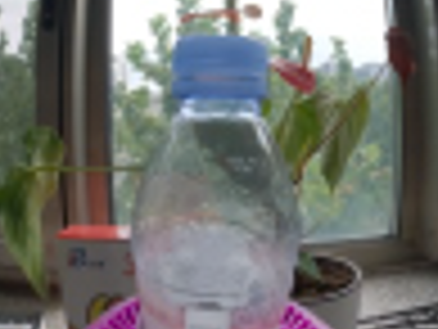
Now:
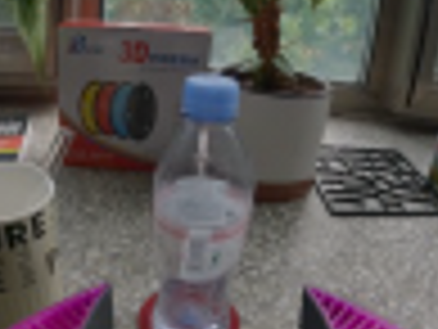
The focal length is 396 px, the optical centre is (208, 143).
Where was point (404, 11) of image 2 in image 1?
[427, 148]
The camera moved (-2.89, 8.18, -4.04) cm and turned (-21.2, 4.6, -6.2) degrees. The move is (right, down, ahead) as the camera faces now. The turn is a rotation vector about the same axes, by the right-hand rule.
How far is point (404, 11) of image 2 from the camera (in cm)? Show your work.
Match in image 1: (427, 148)
Lens distortion: too large to triangulate
Depth by eye ≈ 81.1 cm
